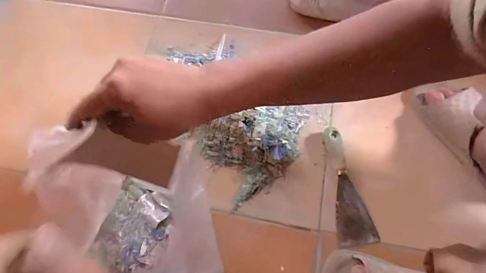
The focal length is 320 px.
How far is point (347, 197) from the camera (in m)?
0.535
